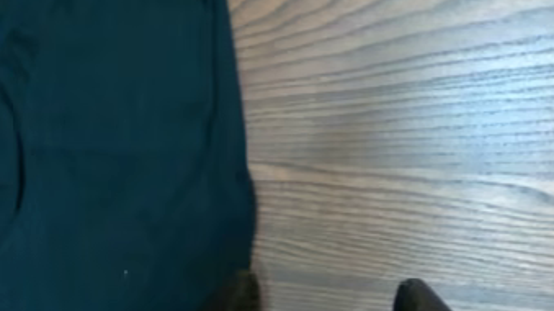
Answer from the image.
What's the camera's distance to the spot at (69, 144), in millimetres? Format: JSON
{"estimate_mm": 382}
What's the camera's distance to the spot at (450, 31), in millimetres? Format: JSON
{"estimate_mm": 336}
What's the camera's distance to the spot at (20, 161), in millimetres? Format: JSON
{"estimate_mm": 398}
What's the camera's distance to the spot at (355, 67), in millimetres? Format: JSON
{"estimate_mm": 351}
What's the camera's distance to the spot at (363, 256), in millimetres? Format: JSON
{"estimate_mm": 354}
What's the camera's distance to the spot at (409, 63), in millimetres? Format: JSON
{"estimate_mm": 342}
